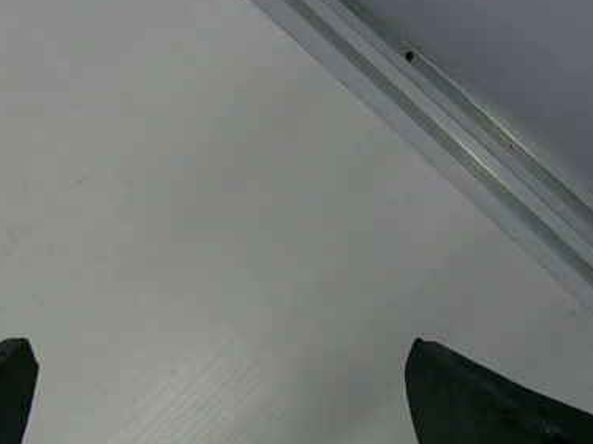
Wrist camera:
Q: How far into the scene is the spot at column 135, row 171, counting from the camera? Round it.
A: It's 44 centimeters away.
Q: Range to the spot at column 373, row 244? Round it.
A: Close to 42 centimeters.
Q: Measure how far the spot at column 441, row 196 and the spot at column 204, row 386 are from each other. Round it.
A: About 20 centimeters apart.
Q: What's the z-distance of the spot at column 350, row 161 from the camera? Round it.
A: 43 centimeters.
